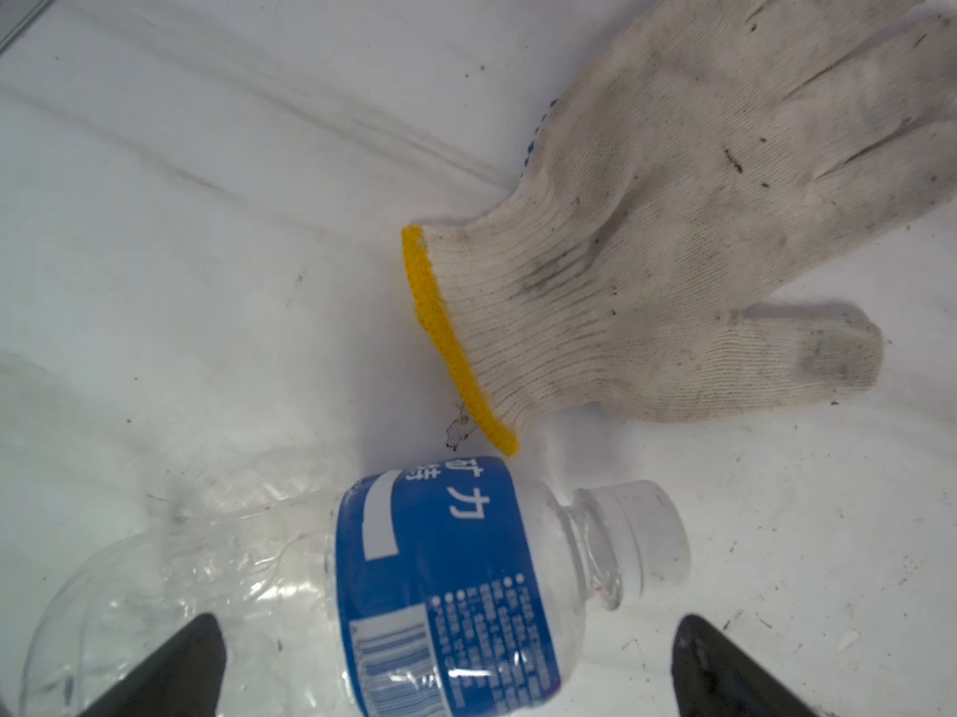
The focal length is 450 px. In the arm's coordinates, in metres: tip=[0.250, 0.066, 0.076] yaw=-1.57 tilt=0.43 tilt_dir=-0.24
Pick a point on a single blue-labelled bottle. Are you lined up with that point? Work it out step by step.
Single blue-labelled bottle: pixel (433, 541)
Where the gripper would land: (447, 636)
Offset right in the image: about -0.002 m
Offset up in the image: about 0.018 m
Image right, in the arm's axes = (cos(yaw), sin(yaw)) = (cos(-1.57), sin(-1.57)) = (0.001, -1.000)
Image up, in the arm's axes = (-sin(yaw), cos(yaw)) = (1.000, 0.001)
Move = offset right * image right + offset up * image up = -0.002 * (0.001, -1.000) + 0.018 * (1.000, 0.001) = (0.018, 0.002) m
Goal = tip + move = (0.250, 0.066) + (0.018, 0.002) = (0.268, 0.068) m
Length of the move = sqrt(0.018^2 + 0.002^2) = 0.018 m
Lined up (within 0.02 m)? 0.018 < 0.02, so yes
